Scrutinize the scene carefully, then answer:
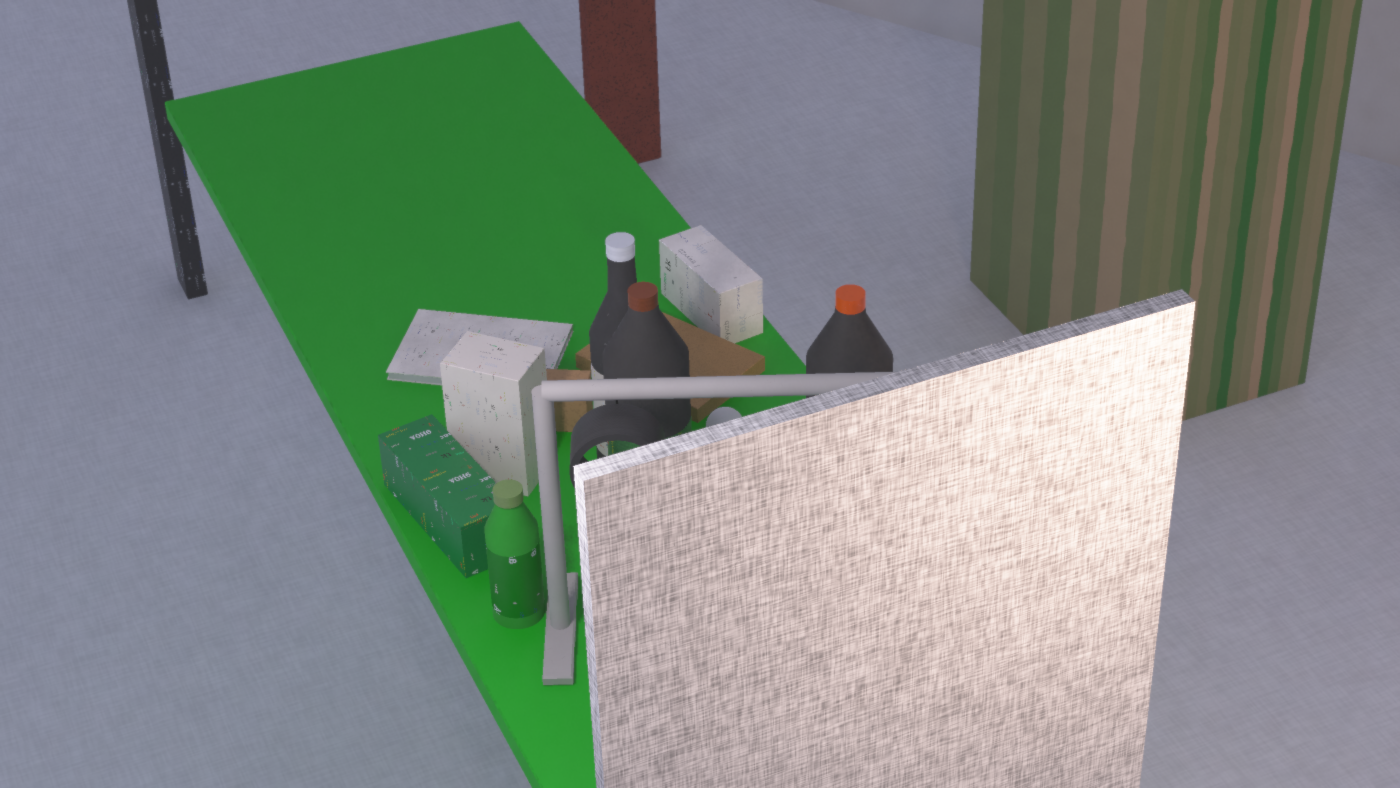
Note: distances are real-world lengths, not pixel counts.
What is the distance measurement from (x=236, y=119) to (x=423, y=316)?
58.4cm

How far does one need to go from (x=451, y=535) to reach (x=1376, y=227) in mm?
2724

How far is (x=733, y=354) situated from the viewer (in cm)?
285.3

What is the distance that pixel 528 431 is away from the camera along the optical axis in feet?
8.683

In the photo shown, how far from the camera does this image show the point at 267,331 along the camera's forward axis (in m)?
4.560

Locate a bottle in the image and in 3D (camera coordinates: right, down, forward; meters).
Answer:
[514,559], at (-0.185, 0.165, 2.457)

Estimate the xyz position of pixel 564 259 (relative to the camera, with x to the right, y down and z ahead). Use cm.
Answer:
(-16.9, -16.7, 306.2)

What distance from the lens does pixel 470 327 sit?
115.26 inches

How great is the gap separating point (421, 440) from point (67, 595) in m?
1.529

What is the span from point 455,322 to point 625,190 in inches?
14.38

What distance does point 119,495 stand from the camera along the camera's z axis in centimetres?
417.9

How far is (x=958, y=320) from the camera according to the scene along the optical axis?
14.872 feet

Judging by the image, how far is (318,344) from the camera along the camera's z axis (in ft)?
9.604

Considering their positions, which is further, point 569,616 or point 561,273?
point 561,273

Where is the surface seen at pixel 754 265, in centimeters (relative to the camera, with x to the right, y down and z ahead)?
(10.4, -24.5, 469.7)

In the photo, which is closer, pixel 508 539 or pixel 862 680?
pixel 862 680

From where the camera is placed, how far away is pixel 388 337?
2935 mm

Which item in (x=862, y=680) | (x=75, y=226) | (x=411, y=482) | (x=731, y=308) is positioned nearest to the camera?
(x=862, y=680)
